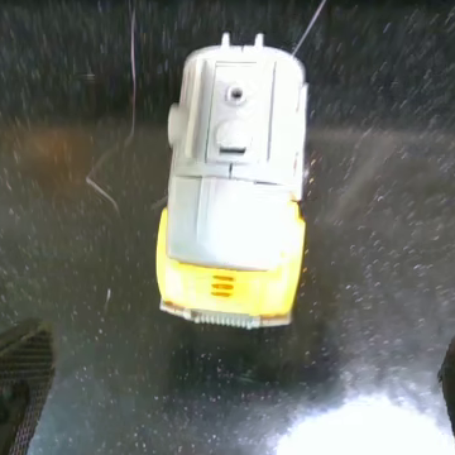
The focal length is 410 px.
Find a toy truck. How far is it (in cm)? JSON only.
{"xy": [234, 190], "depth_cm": 13.7}
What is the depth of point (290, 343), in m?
0.190
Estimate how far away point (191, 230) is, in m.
0.138
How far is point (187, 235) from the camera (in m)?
0.138
